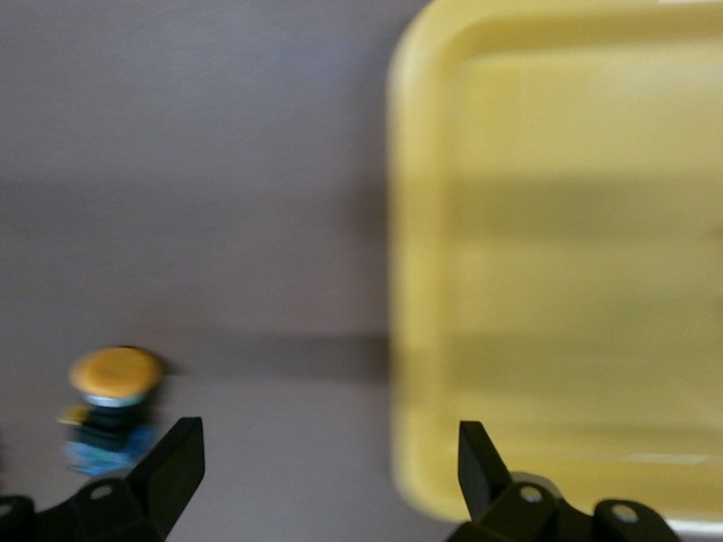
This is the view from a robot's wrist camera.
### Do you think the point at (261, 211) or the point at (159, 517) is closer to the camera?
the point at (159, 517)

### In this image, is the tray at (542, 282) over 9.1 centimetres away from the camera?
yes

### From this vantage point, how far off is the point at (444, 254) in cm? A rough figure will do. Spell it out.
twenty-two centimetres

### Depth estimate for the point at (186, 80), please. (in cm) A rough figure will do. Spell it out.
twenty centimetres

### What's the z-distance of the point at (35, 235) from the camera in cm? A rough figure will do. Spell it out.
twenty-four centimetres

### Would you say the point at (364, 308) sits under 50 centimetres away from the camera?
yes

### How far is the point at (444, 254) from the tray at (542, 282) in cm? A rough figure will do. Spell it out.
five centimetres

